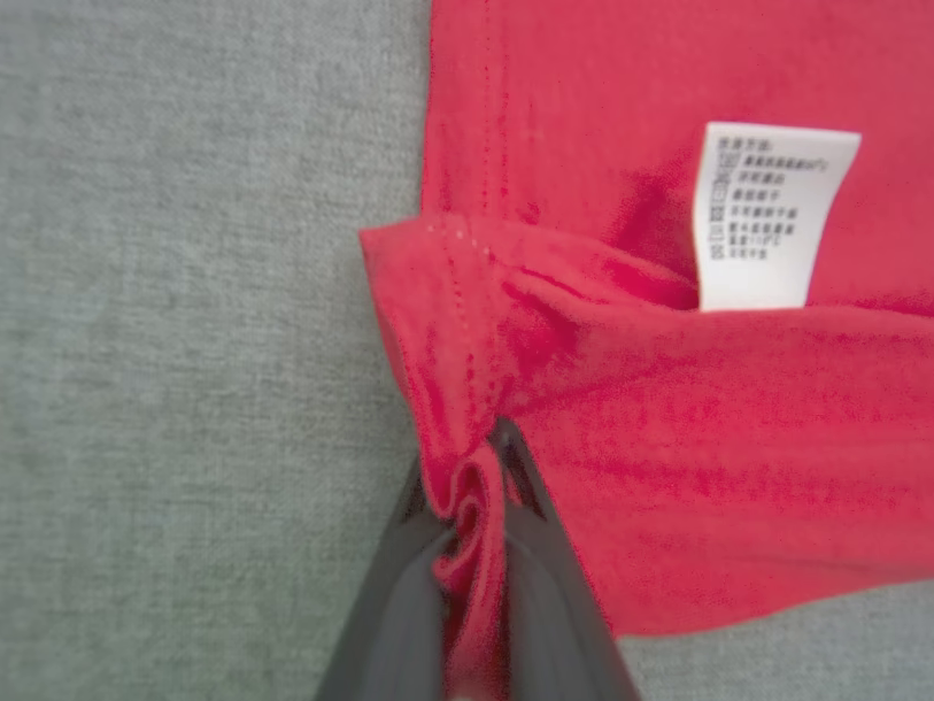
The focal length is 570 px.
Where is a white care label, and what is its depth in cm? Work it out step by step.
Pixel: (767, 214)
Opposite edges: (764, 308), (780, 127)
Size in pixels = √((780 − 764)² + (308 − 127)²) = 182 px
Physical size ≈ 3.2 cm
Depth = focal length × physical size ÷ size in pixels = 570 × 3.2 ÷ 182 = 10.0 cm
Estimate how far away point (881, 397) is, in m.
0.118
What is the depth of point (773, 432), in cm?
11.2
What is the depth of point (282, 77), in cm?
10.8
